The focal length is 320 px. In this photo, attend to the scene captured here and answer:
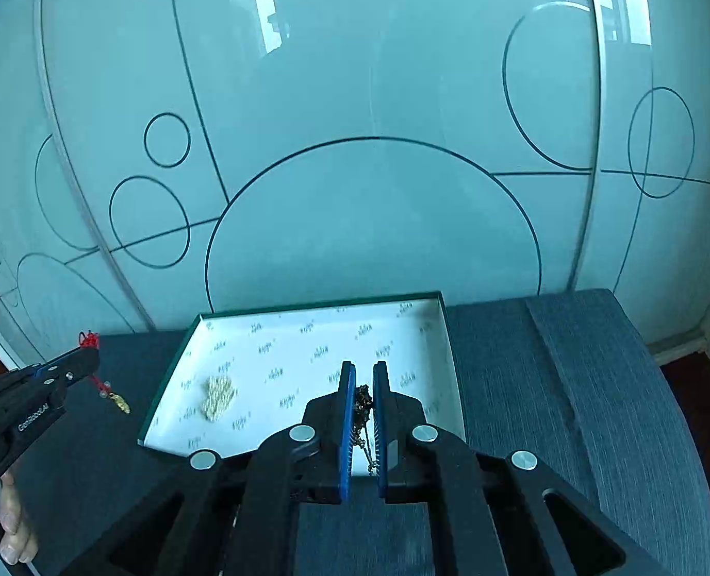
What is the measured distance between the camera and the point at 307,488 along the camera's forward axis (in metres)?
0.064

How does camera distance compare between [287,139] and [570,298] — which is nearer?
[287,139]

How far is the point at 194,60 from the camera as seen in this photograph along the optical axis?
247 millimetres

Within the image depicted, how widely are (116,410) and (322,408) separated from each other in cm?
43.0

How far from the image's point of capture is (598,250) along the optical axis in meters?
0.388

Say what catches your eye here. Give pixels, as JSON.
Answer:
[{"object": "thin gold chain", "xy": [363, 404]}, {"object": "charm", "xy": [120, 403]}]

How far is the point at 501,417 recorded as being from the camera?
260 mm

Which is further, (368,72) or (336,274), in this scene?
(336,274)

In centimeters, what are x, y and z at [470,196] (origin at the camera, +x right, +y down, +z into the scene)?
(13.4, -10.7, 34.1)

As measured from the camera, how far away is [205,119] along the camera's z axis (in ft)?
0.958

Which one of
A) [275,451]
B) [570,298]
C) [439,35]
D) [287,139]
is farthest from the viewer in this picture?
[570,298]

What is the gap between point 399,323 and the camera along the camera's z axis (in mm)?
377

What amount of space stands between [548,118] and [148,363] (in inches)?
24.73

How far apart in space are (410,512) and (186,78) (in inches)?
18.87

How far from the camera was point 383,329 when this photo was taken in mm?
376

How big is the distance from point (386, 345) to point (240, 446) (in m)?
0.195

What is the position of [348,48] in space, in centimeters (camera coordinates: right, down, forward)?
(-0.9, -23.7, 24.8)

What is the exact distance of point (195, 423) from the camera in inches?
12.06
